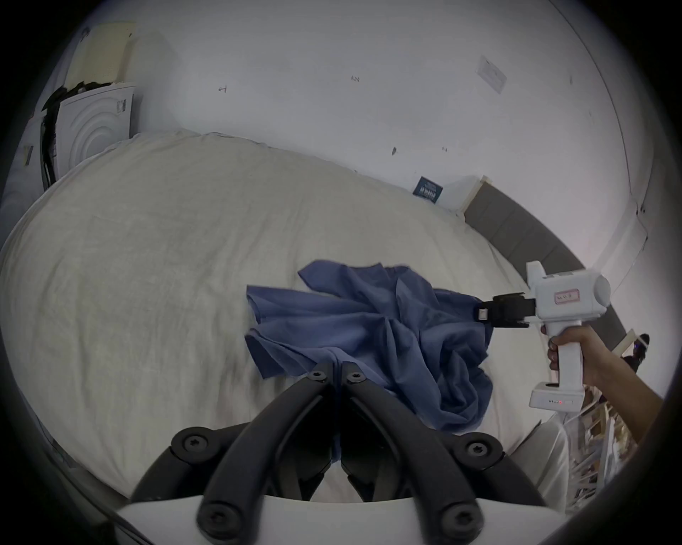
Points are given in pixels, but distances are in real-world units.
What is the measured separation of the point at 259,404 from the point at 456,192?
1.412m

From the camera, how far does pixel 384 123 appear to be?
83.2cm

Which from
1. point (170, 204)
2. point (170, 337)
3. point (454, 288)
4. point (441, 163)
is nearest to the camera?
point (170, 337)

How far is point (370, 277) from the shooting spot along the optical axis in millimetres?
337

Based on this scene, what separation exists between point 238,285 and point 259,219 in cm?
16.1

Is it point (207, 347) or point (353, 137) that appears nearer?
point (207, 347)

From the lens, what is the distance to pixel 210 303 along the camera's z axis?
8.10 inches

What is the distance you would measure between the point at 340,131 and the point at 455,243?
769mm

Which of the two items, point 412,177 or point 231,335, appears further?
point 412,177

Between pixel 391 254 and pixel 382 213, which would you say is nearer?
pixel 391 254

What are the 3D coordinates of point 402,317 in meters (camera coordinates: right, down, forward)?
(0.088, 0.064, 0.278)

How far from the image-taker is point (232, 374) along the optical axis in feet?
0.541

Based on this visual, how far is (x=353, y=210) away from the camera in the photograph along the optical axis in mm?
524

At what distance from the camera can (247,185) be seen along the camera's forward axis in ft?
1.393

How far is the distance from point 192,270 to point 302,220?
0.765ft

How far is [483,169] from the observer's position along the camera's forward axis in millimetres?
978

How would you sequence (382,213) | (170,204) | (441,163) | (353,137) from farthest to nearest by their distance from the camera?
(441,163)
(353,137)
(382,213)
(170,204)

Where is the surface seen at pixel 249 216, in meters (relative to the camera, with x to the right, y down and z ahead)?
(-0.170, -0.105, 0.341)

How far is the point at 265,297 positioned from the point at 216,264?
90mm

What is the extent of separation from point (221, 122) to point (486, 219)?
152.1cm

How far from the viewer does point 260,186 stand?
44.3cm

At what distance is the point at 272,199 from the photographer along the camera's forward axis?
0.413 meters

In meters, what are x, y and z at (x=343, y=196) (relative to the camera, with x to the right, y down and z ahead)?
(0.007, -0.228, 0.571)
